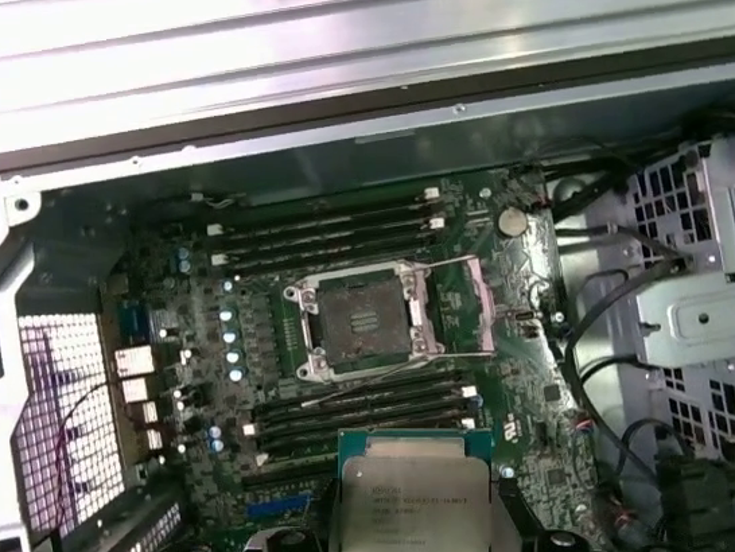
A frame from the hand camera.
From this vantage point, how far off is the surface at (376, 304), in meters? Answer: About 0.370 meters
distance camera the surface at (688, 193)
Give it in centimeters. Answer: About 31.5 centimeters
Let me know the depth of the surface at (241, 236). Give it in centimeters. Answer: About 37.3 centimeters
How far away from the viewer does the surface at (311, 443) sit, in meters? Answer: About 0.367 meters
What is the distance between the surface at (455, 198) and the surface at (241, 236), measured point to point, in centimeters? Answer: About 15.2 centimeters
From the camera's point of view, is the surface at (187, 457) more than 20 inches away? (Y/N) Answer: N
